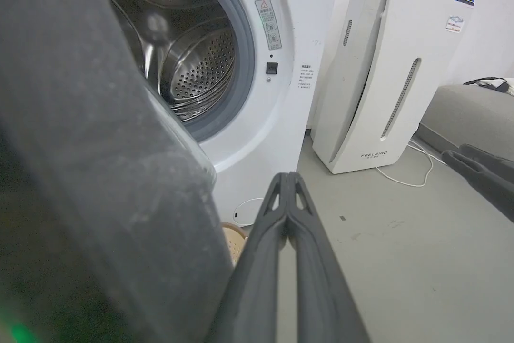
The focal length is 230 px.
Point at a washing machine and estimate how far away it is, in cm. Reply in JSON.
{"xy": [275, 133], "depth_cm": 51.8}
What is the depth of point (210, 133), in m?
0.48
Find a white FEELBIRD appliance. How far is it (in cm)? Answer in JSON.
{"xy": [385, 86], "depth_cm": 76.7}
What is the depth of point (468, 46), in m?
1.18
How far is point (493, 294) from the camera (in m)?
0.66
